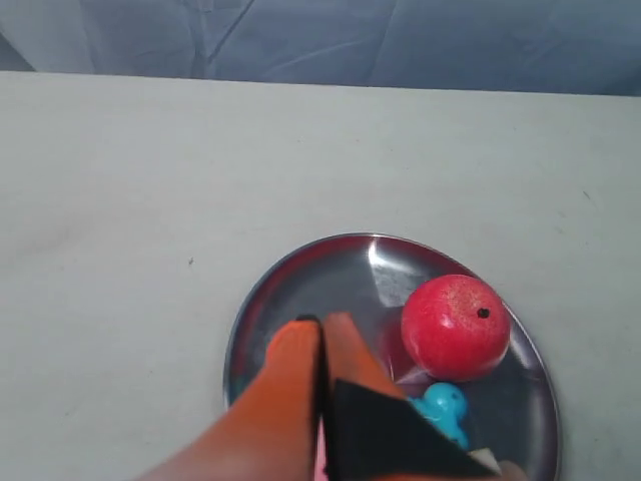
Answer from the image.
* **the plate/the apple closer to camera:** The apple
* **object width the apple:** 0.08 metres
* **dist the plate located at (364, 275) to the apple located at (455, 323):** 0.10 metres
